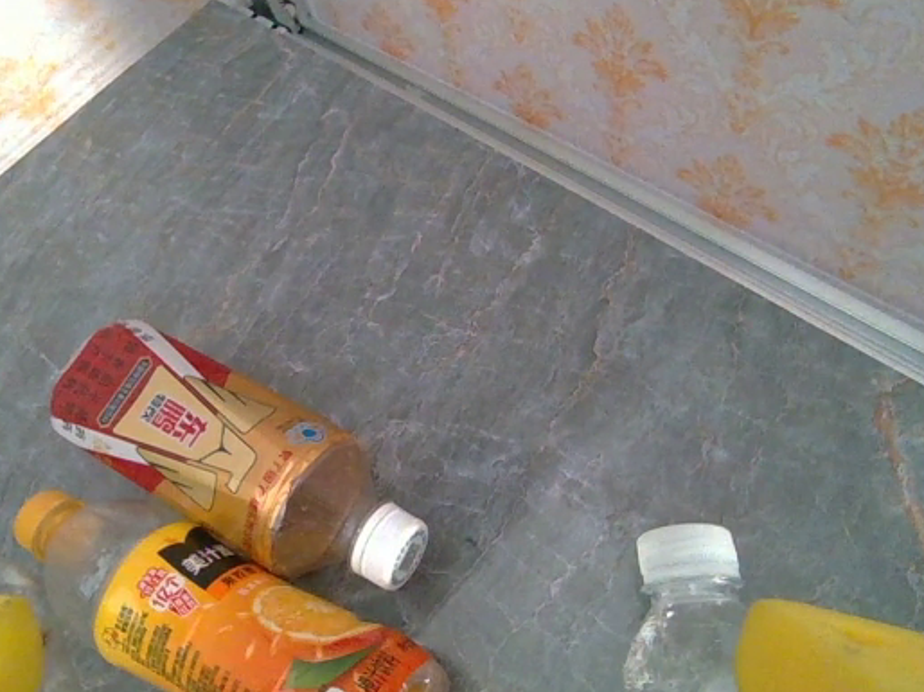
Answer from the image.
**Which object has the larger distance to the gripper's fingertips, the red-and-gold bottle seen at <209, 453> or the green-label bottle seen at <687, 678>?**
red-and-gold bottle

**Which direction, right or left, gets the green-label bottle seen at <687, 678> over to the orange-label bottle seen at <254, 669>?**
left

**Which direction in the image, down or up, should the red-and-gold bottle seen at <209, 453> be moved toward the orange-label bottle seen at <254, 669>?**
down

